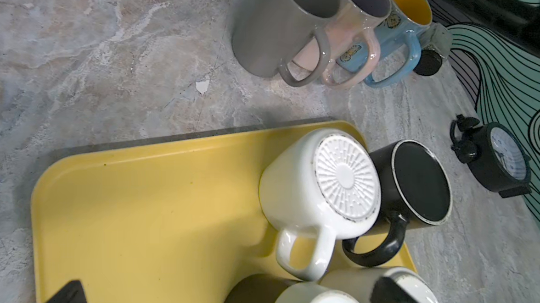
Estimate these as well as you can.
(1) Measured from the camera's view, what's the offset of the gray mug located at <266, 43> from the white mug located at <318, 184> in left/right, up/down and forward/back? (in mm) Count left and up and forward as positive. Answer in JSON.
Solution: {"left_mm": 31, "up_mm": 129, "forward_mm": 94}
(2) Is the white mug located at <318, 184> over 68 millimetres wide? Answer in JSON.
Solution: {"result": true}
